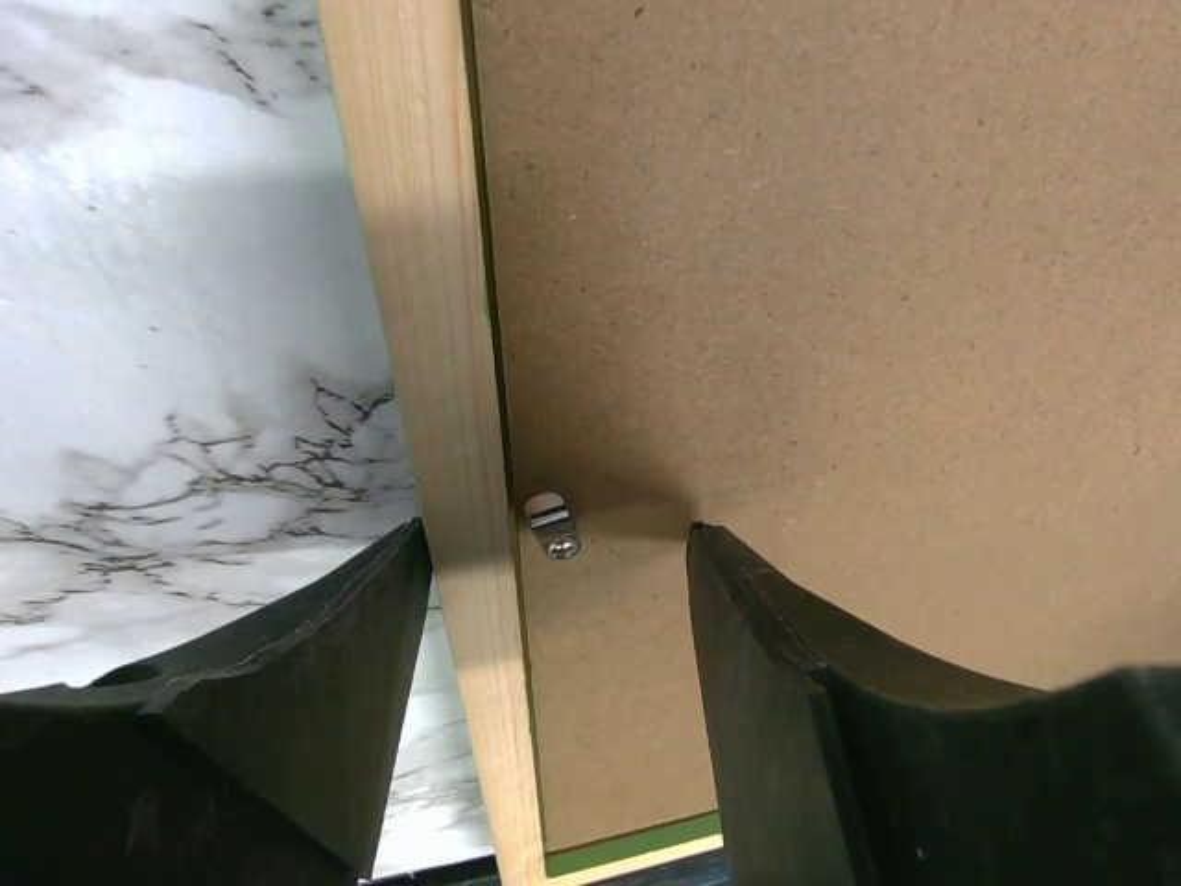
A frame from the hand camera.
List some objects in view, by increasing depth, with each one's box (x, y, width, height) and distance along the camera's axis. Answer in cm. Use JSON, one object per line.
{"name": "wooden frame", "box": [319, 0, 401, 886], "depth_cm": 9.0}
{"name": "small metal screw", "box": [524, 493, 57, 68], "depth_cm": 15.1}

